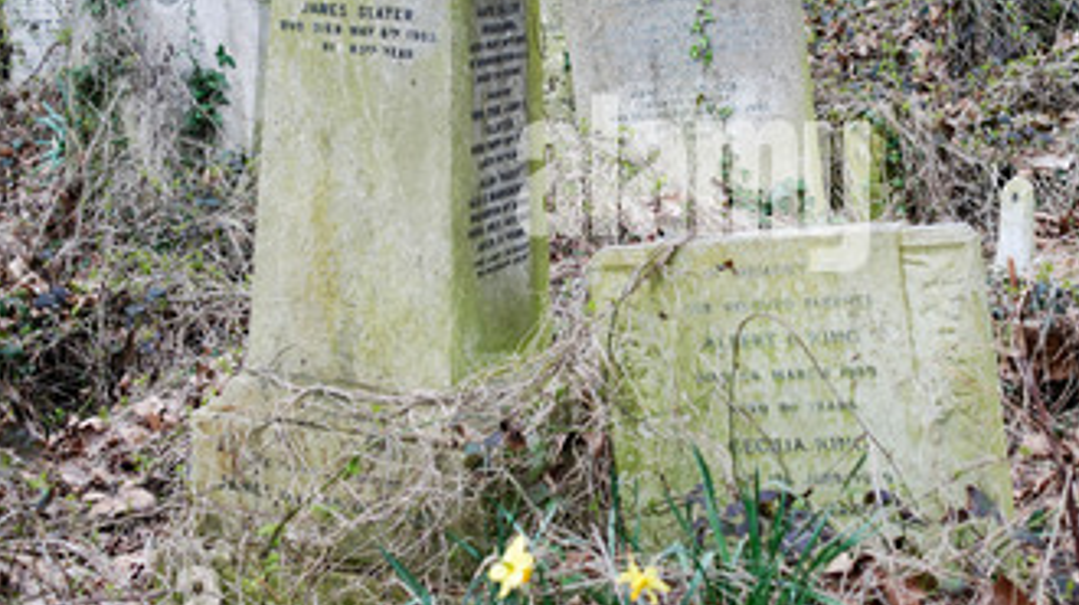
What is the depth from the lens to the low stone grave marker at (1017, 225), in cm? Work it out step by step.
Edges: (1021, 172), (1013, 278)
Physical size across the line of sight ≈ 37.5 cm
Apparent size = √((1021 − 1013)² + (278 − 172)²) = 106 px
Focal length ≈ 1480 px
Distance from the camera = focal length × physical size / apparent size = 1480 × 37.5 / 106 = 523.6 cm
